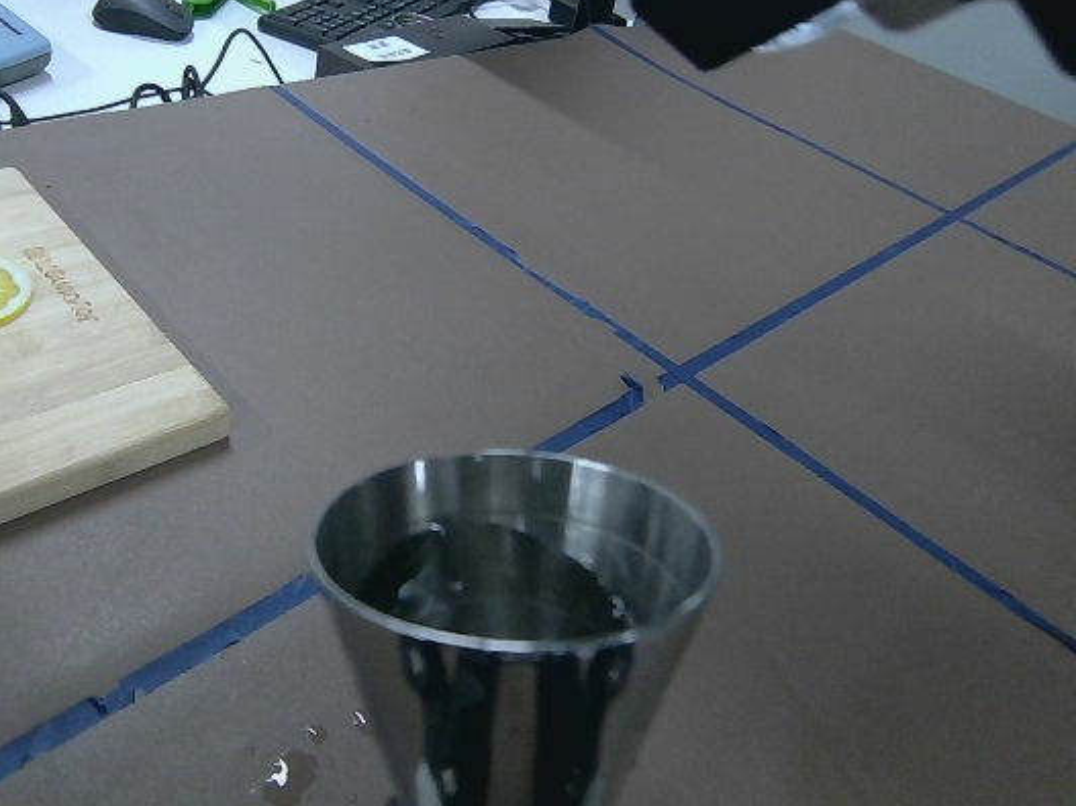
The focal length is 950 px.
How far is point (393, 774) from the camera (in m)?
0.118
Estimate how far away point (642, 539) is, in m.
0.130
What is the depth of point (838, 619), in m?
0.406
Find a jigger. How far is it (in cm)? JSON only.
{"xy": [519, 592], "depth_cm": 13.9}
